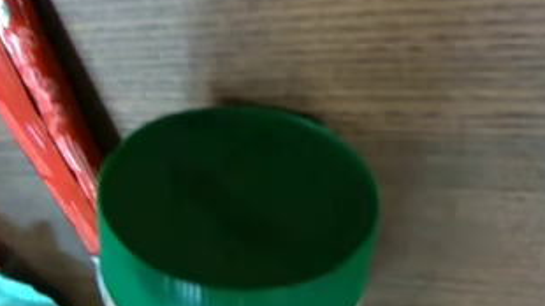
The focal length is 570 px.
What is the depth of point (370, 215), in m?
0.129
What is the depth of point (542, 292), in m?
0.177
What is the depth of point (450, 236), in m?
0.173
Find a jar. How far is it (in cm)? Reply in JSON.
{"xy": [239, 194], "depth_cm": 13.0}
